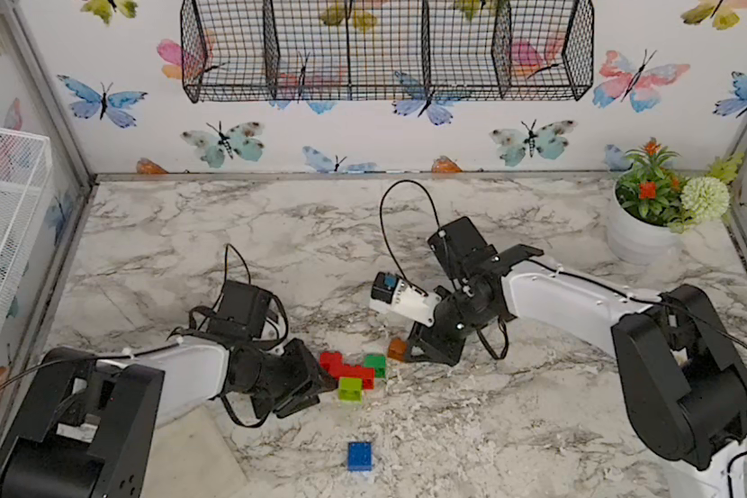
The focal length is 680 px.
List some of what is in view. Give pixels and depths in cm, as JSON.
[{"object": "blue lego brick", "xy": [361, 454], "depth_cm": 89.1}, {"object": "potted flower plant", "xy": [651, 207], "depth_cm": 100.7}, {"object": "black wire basket", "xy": [299, 23], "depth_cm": 99.2}]
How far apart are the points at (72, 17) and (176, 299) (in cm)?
45.5
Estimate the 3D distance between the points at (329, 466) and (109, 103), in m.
0.708
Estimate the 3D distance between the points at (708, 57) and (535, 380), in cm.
58.0
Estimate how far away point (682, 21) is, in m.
1.035
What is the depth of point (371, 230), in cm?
116.7
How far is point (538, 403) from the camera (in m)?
0.957
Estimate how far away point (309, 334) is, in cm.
102.9
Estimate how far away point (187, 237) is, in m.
1.155
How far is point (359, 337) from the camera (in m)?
1.028
